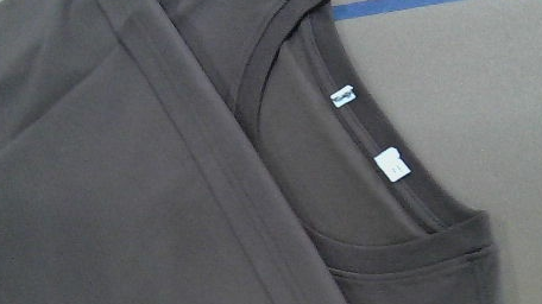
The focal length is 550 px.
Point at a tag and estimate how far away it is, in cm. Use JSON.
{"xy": [389, 162], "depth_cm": 32.7}
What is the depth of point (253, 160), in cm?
34.9
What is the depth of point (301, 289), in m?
0.324
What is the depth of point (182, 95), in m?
0.370
